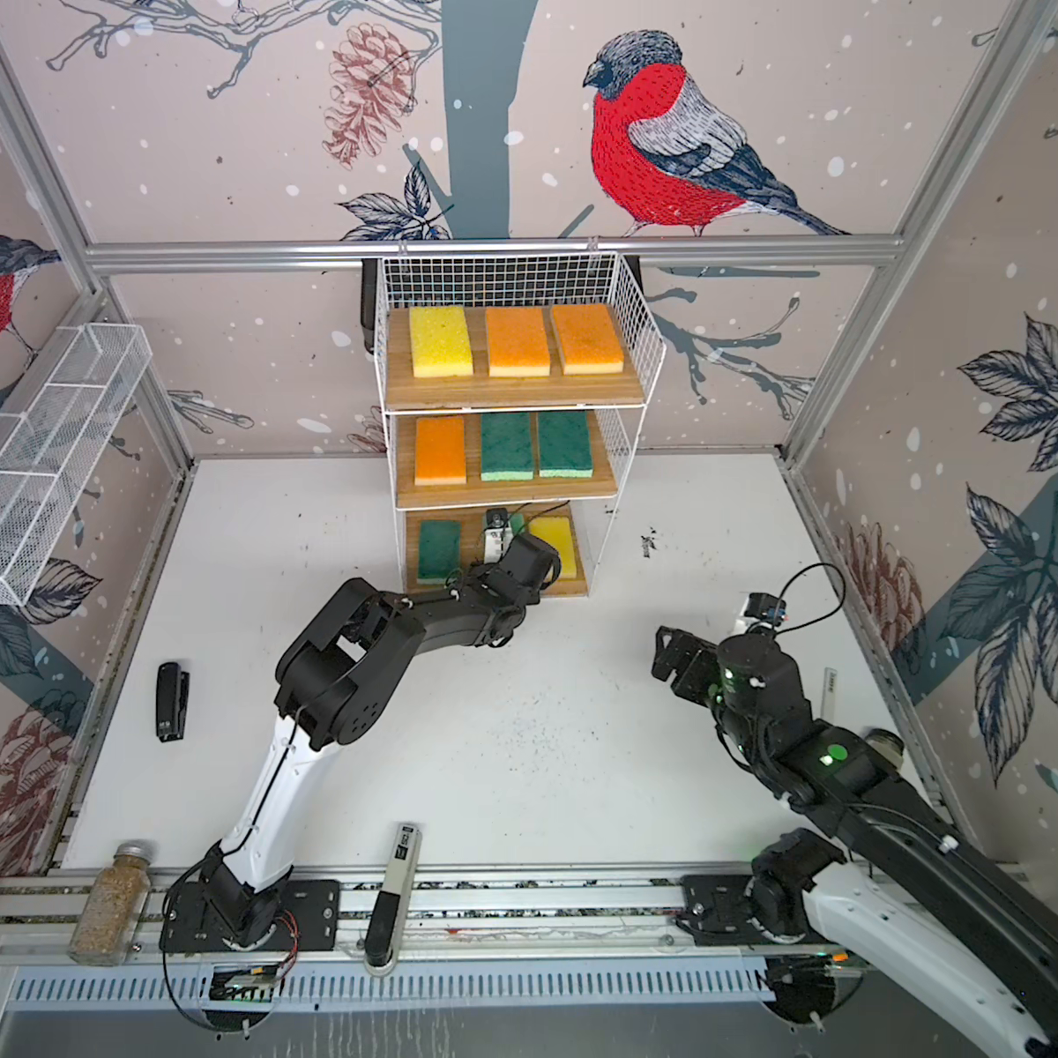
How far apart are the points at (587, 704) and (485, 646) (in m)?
0.242
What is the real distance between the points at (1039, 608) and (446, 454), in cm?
71.8
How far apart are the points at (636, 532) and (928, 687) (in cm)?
46.6
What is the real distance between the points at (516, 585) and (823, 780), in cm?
37.9
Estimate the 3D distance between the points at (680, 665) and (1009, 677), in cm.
41.6
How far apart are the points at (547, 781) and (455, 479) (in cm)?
42.0
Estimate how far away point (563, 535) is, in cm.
107.6
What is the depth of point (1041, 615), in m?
0.729
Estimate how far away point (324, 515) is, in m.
1.139
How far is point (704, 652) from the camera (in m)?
0.710
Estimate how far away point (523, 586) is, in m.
0.815
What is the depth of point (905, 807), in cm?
52.4
